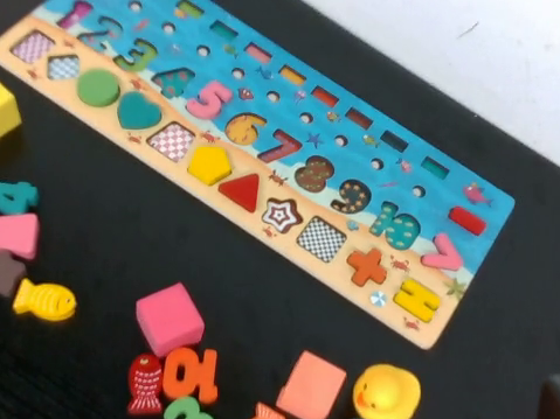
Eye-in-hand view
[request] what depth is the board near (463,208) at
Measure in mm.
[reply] roughly 661 millimeters
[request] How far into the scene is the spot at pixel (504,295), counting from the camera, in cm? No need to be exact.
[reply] roughly 63 centimeters
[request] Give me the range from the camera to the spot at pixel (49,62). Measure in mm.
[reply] roughly 635 millimeters
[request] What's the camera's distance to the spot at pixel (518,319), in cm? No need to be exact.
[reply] roughly 62 centimeters
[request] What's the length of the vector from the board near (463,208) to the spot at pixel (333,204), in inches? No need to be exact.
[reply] roughly 5 inches
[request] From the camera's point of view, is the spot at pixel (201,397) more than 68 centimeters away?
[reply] no
